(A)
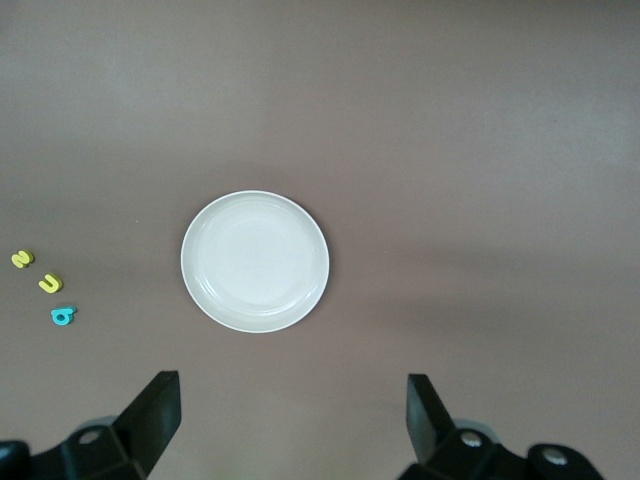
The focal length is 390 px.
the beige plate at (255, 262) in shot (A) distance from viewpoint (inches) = 21
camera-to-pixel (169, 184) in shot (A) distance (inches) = 21
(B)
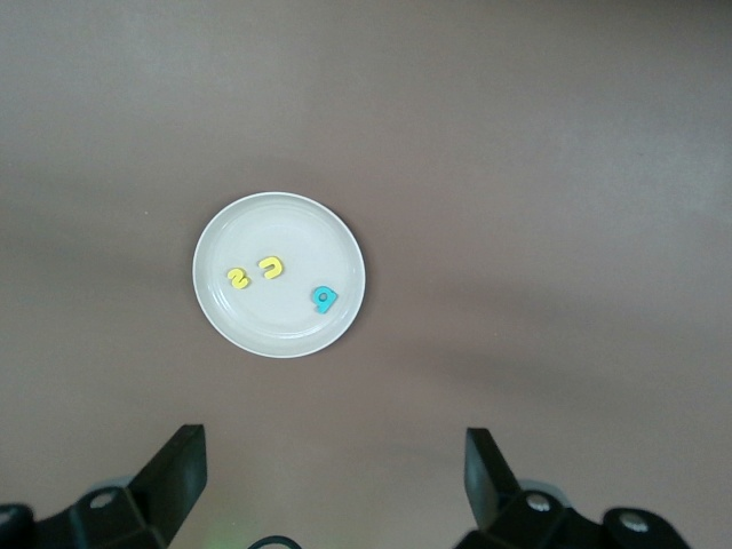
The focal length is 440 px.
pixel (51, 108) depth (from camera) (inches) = 19
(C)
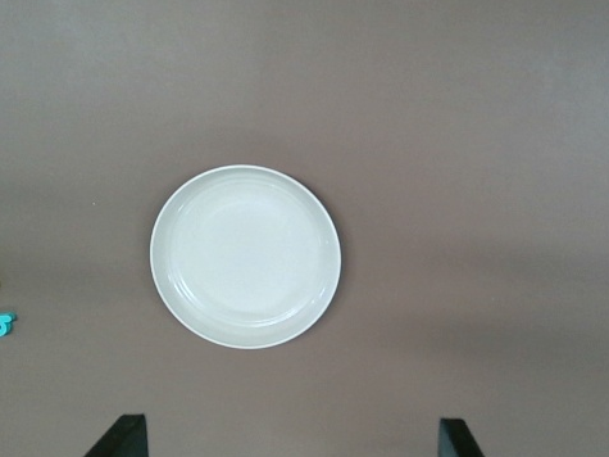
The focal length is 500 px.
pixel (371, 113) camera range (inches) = 20
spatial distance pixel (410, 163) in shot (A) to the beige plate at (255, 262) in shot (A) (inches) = 10
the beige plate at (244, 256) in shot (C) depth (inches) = 21
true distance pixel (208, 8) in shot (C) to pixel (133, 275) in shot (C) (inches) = 11
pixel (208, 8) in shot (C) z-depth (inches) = 20
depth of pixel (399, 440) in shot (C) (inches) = 23
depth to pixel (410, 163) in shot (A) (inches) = 20
